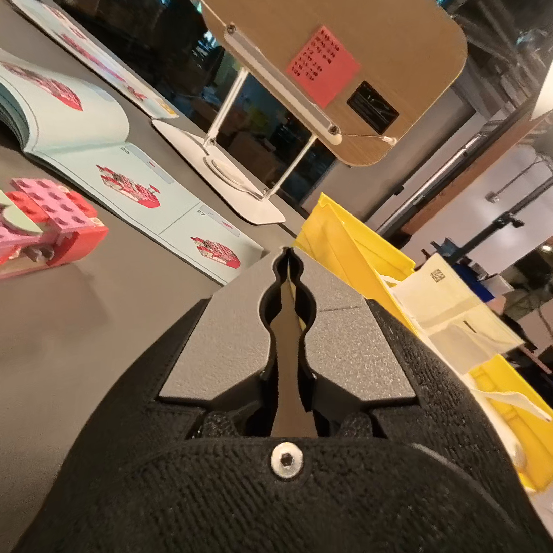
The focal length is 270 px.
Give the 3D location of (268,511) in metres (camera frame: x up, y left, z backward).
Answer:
(-0.038, 0.001, -0.045)

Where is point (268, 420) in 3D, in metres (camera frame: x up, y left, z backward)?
(-0.093, 0.004, -0.176)

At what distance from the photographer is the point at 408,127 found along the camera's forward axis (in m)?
0.378

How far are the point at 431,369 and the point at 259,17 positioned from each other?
0.490 metres

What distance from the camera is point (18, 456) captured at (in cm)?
10.0

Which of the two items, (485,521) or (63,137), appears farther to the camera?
(63,137)

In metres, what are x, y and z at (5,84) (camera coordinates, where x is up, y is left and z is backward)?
(0.123, 0.172, -0.181)

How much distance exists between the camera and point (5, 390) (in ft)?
0.359

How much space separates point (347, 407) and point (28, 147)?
0.860 ft

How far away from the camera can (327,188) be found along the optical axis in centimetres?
393.2

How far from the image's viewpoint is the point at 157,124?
16.06 inches

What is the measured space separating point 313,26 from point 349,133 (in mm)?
151

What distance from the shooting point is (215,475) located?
49 mm

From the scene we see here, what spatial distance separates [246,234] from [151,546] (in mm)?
330

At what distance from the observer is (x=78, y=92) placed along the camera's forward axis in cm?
24.3

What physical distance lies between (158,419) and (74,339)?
0.103 meters

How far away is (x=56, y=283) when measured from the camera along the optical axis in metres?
0.150

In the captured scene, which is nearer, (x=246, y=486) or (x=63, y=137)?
(x=246, y=486)

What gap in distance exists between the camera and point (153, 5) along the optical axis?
3.317 m

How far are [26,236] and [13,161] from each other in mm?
117
